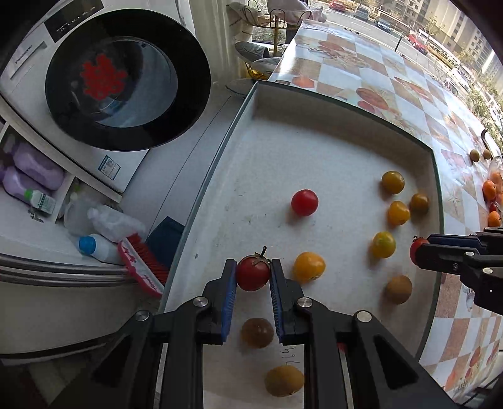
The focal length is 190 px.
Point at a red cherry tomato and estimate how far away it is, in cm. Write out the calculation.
Position in the image: (253, 272)
Edges: (252, 254), (253, 291)
Size in pixels = sqrt((253 - 252)^2 + (291 - 254)^2) = 37 px
Physical size ≈ 2.3 cm
Depth = focal length * physical size / size in pixels = 190 * 2.3 / 37 = 11.8 cm
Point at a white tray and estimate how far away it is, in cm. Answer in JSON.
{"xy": [277, 151], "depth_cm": 16.9}
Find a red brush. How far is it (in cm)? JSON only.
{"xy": [143, 264], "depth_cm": 50.2}
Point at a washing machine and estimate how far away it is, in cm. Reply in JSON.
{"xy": [119, 78], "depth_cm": 27.9}
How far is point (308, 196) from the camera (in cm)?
13.6
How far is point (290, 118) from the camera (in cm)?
18.1
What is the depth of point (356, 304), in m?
0.128
